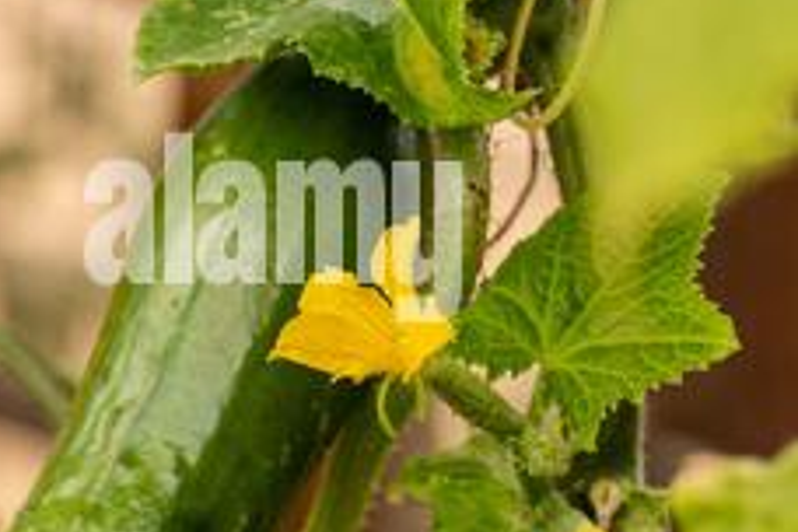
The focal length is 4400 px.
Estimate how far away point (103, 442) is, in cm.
93.0
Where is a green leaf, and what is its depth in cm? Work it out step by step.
Location: (337, 29)
Endpoints: (148, 12), (519, 99)
Size in pixels = sqrt((519 - 148)^2 + (99 - 12)^2) = 381 px
Real size: about 7.7 cm
Distance from the camera = focal length * real size / size in pixels = 4400 * 7.7 / 381 = 88.9 cm
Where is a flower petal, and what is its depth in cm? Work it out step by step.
Location: (341, 330)
Endpoints: (292, 316), (393, 344)
Size in pixels = sqrt((393 - 292)^2 + (344 - 316)^2) = 105 px
Real size: about 2.0 cm
Distance from the camera = focal length * real size / size in pixels = 4400 * 2.0 / 105 = 83.8 cm
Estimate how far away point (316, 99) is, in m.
0.937
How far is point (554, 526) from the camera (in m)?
0.883
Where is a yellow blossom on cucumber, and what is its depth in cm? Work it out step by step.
Location: (369, 316)
Endpoints: (274, 358), (418, 292)
Size in pixels = sqrt((418 - 274)^2 + (358 - 292)^2) = 158 px
Real size: about 3.0 cm
Distance from the camera = focal length * real size / size in pixels = 4400 * 3.0 / 158 = 83.5 cm
